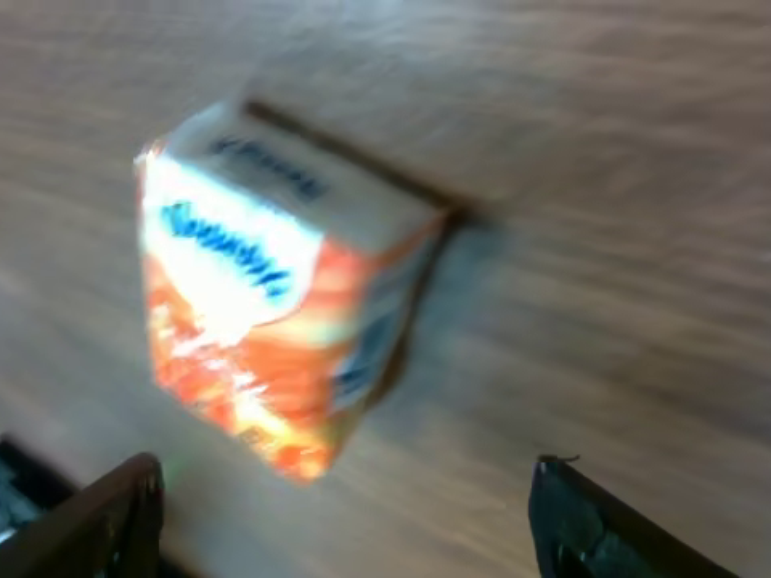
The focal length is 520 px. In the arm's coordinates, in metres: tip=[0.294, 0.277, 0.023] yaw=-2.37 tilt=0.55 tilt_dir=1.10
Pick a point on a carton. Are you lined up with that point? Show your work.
Carton: at (280, 328)
Where the gripper would land: (424, 366)
Gap right in the image ≈ -0.017 m
Gap up in the image ≈ 0.024 m
Image right, in the arm's axes = (cos(yaw), sin(yaw)) = (cos(-2.37), sin(-2.37)) = (-0.717, -0.697)
Image up, in the arm's axes = (-sin(yaw), cos(yaw)) = (0.697, -0.717)
Move = gap right × image right + gap up × image up = -0.017 × (-0.717, -0.697) + 0.024 × (0.697, -0.717) = (0.029, -0.005) m
Target = tip + move = (0.294, 0.277) + (0.029, -0.005) = (0.323, 0.272) m
Length of the move = √(0.029² + (-0.005)²) = 0.029 m
Lined up (within 0.02 m)? 0.029 ≥ 0.02, so no
